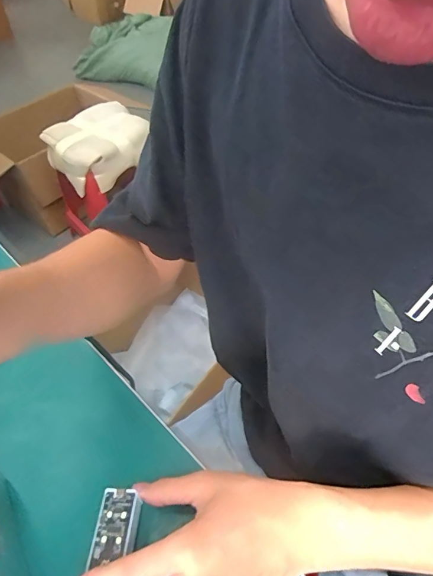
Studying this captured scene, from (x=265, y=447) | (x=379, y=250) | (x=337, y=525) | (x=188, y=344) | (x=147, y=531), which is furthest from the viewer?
(x=188, y=344)

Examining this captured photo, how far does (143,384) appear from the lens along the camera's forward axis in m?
1.146

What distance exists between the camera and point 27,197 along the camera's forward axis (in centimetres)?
153.6

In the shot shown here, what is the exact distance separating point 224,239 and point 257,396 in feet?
0.649

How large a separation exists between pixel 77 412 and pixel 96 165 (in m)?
0.990

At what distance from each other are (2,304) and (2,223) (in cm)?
155.2

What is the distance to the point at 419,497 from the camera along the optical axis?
0.303 metres

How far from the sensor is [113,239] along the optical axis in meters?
0.367

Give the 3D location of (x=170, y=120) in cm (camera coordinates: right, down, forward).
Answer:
(-3.5, -12.8, 30.4)

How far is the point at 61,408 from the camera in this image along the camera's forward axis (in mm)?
401

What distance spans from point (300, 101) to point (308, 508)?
27.4cm

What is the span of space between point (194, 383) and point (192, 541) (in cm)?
91.4

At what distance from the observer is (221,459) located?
1.793ft

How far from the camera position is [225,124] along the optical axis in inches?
10.69

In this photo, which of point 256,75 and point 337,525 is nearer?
point 256,75

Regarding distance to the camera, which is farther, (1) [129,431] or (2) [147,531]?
(1) [129,431]

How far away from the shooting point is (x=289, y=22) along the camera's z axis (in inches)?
8.29

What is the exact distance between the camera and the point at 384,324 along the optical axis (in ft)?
0.816

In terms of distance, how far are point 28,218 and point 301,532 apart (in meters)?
1.693

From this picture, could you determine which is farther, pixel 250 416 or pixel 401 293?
pixel 250 416

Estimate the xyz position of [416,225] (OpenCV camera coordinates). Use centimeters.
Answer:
(9.8, -3.1, 19.7)

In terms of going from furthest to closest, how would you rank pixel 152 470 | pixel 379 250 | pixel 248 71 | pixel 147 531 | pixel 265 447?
pixel 265 447
pixel 152 470
pixel 147 531
pixel 248 71
pixel 379 250

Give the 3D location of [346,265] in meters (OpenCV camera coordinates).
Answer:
(0.078, -0.014, 0.245)
